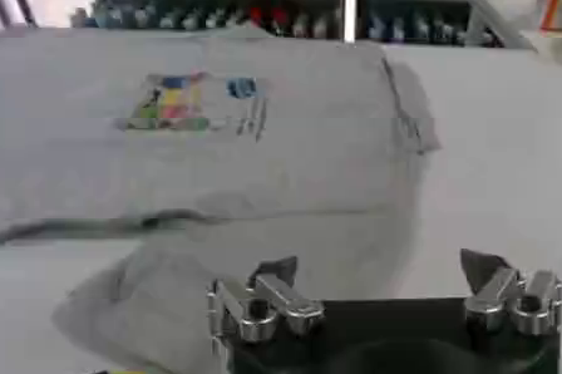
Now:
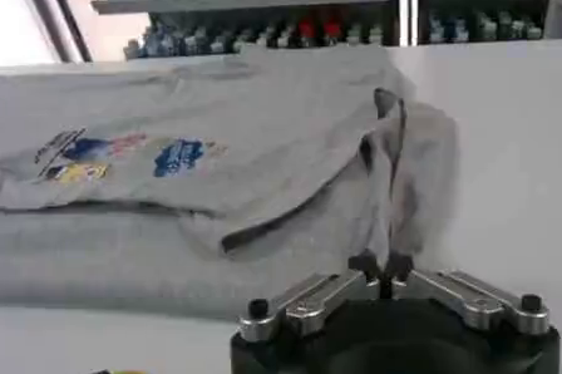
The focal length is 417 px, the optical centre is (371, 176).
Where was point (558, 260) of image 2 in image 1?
[366, 196]
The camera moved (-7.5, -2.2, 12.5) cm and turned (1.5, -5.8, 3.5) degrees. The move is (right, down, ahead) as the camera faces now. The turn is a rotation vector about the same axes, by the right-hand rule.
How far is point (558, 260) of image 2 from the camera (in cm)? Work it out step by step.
Match in image 1: (366, 196)
Lens distortion: small
With the camera's turn undone = (366, 196) rotated by (-1.5, 5.8, -3.5) degrees = (410, 206)
Disparity in x = 410 - 558 = -148 px
Pixels from centre = 410 - 371 = 39 px
Depth = (focal length * move right - pixels from centre * move ahead) / disparity = (417 * (-7.5) - 39 * 12.5) / (-148) = (-3127.5 - 487.5) / (-148) = -3615 / (-148) = 24.4 cm
